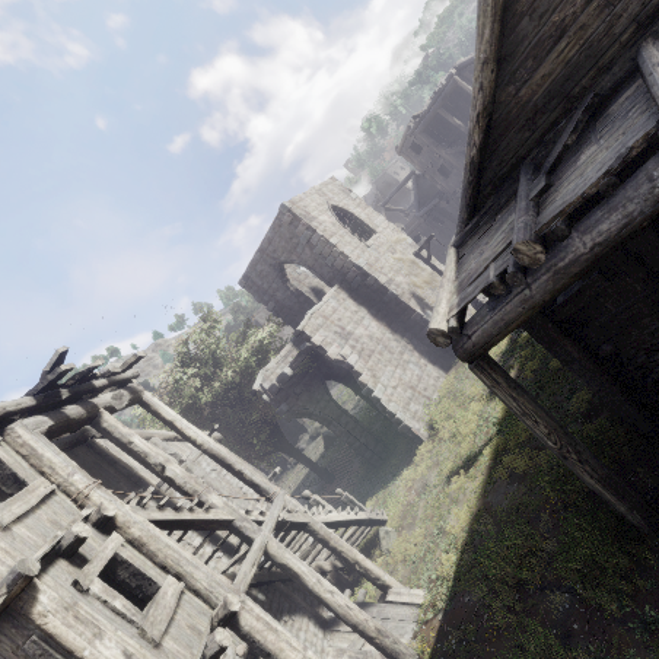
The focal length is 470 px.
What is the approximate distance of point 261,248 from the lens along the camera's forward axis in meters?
24.4

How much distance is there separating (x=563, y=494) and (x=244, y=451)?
18292mm

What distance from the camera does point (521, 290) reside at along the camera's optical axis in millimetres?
6355

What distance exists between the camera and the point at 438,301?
809cm

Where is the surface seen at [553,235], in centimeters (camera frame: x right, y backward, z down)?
(289, -577, -123)

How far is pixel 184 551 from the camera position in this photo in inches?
362

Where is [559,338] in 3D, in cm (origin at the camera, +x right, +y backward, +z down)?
(442, -879, 15)

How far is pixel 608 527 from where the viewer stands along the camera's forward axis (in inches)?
328

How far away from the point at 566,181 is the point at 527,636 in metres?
7.43

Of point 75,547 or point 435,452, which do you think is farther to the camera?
point 435,452

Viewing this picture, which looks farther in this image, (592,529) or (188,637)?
(592,529)

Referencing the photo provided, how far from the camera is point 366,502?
19.8 m

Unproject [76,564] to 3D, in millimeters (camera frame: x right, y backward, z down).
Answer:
(-3873, -7828, 3573)

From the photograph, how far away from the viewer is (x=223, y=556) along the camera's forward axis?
45.2 ft

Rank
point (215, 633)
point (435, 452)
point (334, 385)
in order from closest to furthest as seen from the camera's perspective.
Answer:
point (215, 633) → point (435, 452) → point (334, 385)

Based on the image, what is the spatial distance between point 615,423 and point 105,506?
409 inches

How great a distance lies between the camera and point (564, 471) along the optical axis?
10750 mm

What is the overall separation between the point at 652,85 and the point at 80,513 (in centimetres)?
1051

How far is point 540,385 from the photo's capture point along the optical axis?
1447 centimetres

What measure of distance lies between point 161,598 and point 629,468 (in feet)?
28.6

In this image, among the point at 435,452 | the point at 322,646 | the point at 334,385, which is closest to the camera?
the point at 322,646

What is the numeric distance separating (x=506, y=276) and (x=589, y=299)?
282 centimetres

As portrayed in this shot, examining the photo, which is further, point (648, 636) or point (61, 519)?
point (61, 519)
